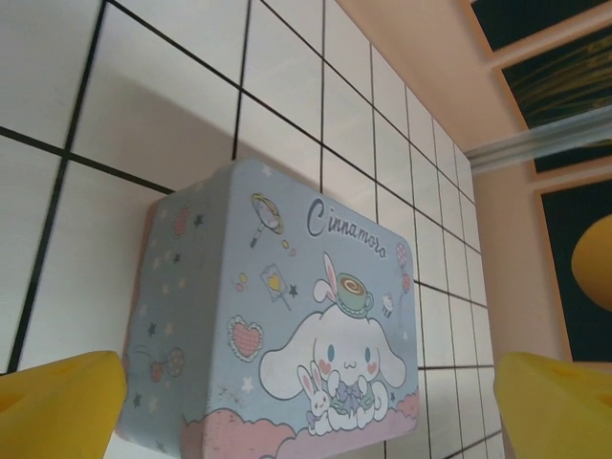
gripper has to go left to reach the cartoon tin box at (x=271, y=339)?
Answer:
yes
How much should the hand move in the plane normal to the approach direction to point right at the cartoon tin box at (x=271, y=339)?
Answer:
16 millimetres to the left, then 39 millimetres down
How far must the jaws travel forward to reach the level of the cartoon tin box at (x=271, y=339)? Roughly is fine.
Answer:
approx. 53 millimetres
